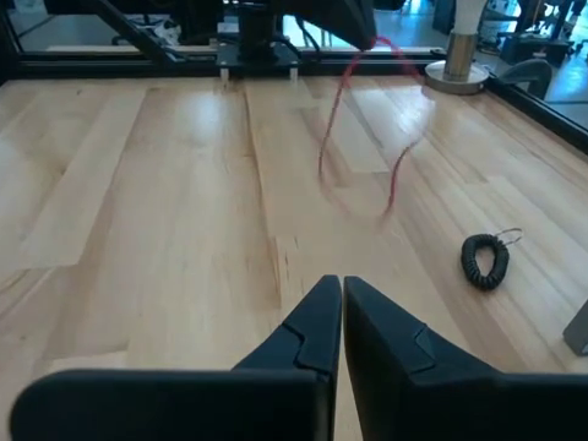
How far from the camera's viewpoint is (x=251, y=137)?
1.506 ft

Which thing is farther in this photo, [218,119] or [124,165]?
[218,119]

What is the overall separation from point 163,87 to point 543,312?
543 mm

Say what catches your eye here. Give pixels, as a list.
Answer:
- red rubber band [365,120]

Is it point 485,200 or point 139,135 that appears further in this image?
point 139,135

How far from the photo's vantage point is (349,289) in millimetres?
94

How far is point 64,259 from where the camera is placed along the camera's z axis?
0.960 ft

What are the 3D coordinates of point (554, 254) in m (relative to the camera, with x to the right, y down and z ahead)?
(0.210, 0.027, 0.308)

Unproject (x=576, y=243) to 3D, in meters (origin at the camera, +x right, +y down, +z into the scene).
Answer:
(0.237, 0.019, 0.320)

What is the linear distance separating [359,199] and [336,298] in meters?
0.285

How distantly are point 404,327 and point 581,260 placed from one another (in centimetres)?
31.1

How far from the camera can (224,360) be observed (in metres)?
0.229

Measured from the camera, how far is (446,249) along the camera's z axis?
0.311m

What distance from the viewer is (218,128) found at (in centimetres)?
47.7

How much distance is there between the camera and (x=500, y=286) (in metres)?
0.280

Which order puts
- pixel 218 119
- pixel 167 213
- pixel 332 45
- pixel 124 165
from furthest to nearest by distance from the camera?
1. pixel 332 45
2. pixel 218 119
3. pixel 124 165
4. pixel 167 213

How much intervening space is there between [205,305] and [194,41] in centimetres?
53.4

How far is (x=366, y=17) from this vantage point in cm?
29.8
